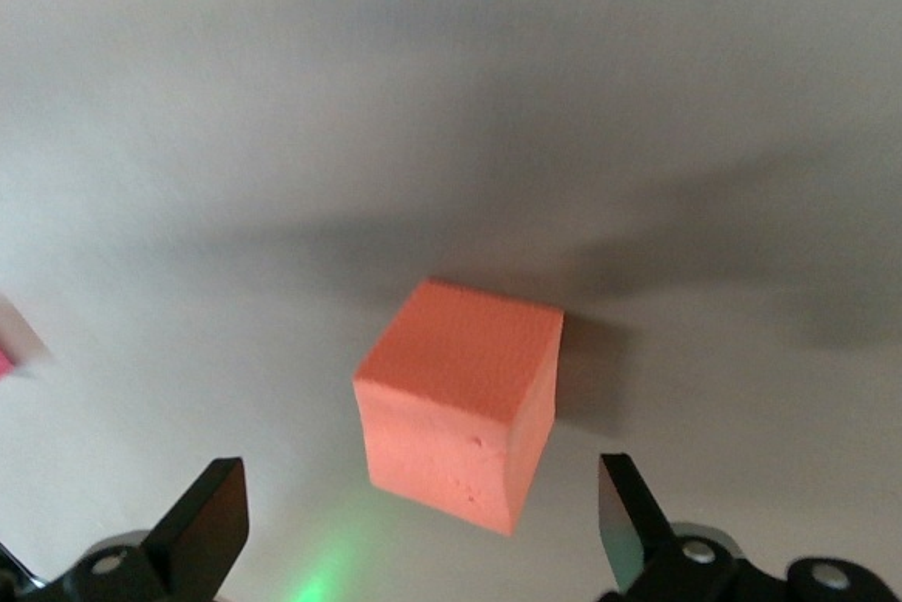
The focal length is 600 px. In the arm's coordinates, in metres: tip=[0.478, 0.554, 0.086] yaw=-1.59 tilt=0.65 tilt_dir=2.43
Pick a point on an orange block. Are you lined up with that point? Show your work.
Orange block: at (460, 401)
Going straight down, the gripper lands at: (535, 280)
Gap right in the picture ≈ -0.004 m
Gap up in the picture ≈ -0.009 m
Picture right, in the arm's axes = (cos(yaw), sin(yaw)) = (cos(-1.59), sin(-1.59)) = (-0.019, -1.000)
Picture up, in the arm's axes = (-sin(yaw), cos(yaw)) = (1.000, -0.019)
Move = gap right · picture right + gap up · picture up = -0.004 · (-0.019, -1.000) + (-0.009) · (1.000, -0.019) = (-0.009, 0.004) m
Goal = tip + move = (0.478, 0.554) + (-0.009, 0.004) = (0.469, 0.558) m
Length of the move = √((-0.009)² + 0.004²) = 0.010 m
Lined up (within 0.02 m)? 0.010 < 0.02, so yes
